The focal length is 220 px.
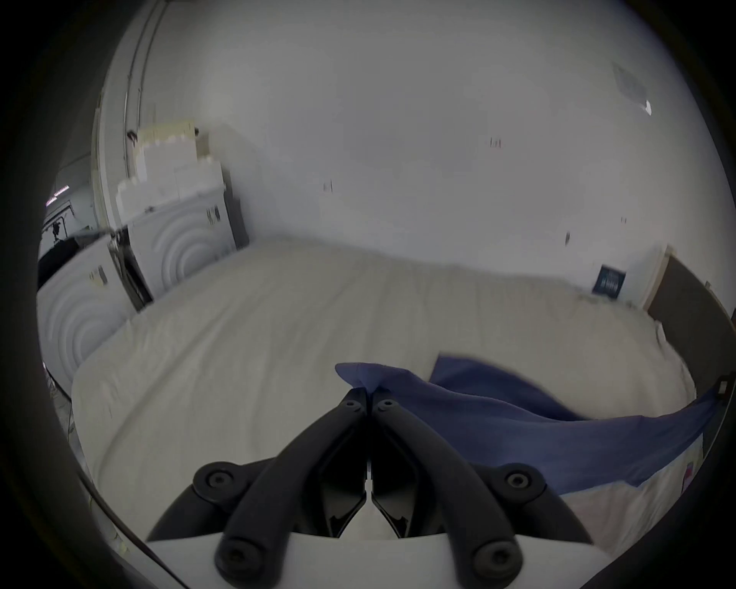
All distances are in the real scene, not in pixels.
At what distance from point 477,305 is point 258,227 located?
1.163 metres

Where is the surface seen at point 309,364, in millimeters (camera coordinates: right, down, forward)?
(-112, 130, 384)

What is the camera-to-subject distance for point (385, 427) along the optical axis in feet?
0.242

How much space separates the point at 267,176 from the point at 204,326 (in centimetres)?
81.2

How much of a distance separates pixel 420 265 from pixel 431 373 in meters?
0.457

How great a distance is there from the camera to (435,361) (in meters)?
0.385

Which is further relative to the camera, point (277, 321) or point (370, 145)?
point (370, 145)

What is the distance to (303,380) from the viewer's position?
0.354 metres

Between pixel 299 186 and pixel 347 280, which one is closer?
pixel 347 280

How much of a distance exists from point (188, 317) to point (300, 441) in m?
0.658

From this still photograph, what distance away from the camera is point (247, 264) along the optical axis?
77.1cm

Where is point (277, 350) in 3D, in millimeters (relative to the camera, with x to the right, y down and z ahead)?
(-188, 114, 411)

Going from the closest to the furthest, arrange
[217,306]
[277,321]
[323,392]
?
[323,392]
[277,321]
[217,306]

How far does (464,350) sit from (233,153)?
1405 mm

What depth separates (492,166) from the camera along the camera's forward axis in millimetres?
569

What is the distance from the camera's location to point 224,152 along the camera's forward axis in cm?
90.6

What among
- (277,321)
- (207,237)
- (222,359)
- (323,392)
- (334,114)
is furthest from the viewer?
(207,237)

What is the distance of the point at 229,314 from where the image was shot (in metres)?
0.508

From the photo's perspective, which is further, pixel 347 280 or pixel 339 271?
pixel 339 271

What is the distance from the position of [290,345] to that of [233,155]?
1170 millimetres

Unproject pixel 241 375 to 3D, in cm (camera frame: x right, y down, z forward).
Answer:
(-24.4, 15.3, 35.3)

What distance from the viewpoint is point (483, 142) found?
21.14 inches

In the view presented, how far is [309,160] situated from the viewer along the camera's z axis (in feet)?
2.608
